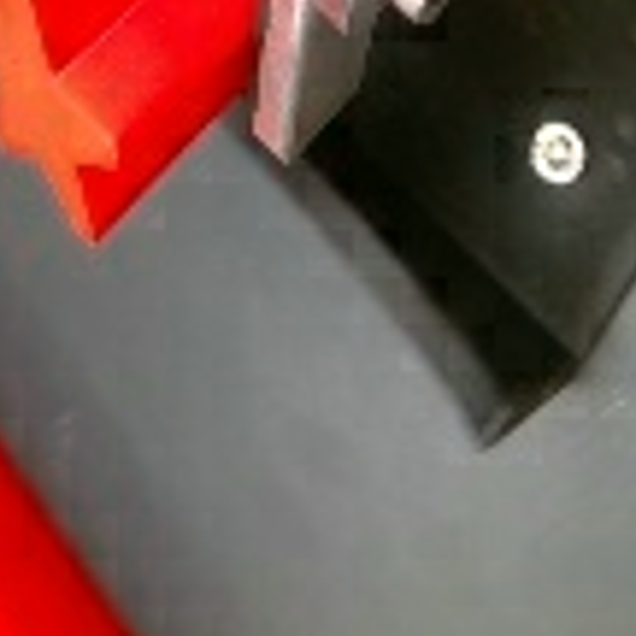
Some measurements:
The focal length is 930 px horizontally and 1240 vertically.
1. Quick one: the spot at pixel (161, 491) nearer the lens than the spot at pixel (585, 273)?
no
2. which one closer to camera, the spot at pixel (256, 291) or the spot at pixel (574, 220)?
the spot at pixel (574, 220)
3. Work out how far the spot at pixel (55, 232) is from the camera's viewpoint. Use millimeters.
271mm
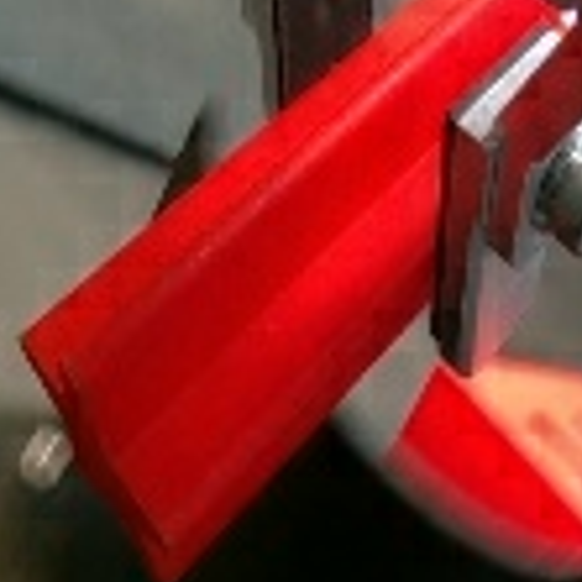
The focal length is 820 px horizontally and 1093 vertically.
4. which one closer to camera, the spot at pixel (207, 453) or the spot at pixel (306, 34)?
the spot at pixel (207, 453)
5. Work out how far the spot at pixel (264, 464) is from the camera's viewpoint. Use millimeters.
118mm
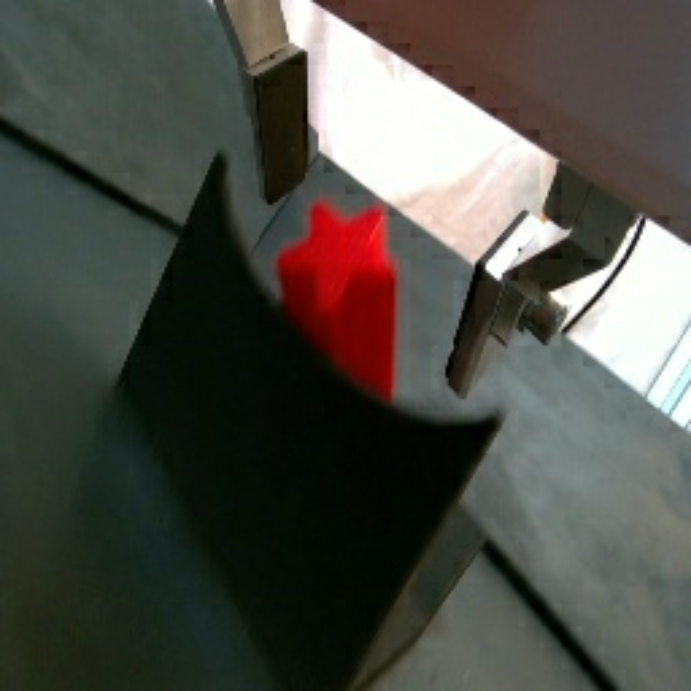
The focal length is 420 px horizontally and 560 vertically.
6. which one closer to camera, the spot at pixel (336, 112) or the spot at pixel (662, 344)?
the spot at pixel (662, 344)
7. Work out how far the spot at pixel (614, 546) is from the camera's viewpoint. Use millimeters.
295mm
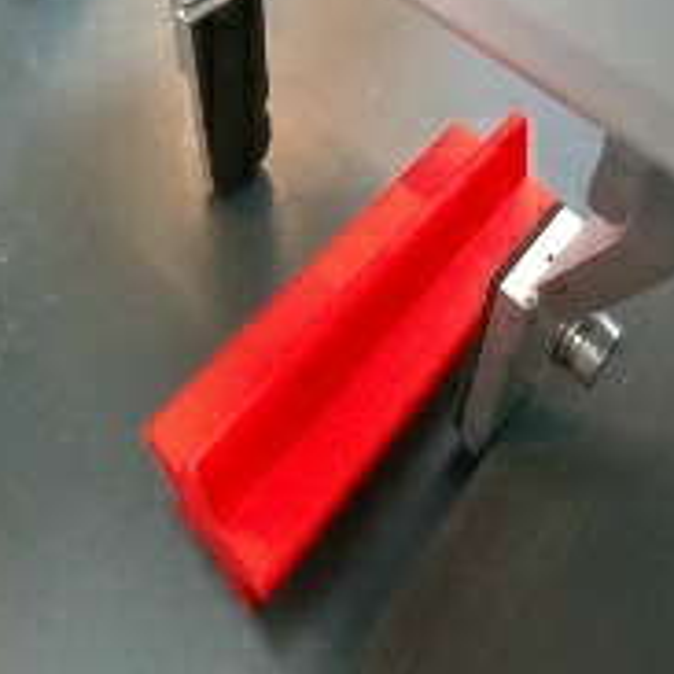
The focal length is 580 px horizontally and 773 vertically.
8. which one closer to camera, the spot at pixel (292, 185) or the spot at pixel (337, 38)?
the spot at pixel (292, 185)
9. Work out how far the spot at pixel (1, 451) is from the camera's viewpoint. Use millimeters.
129mm
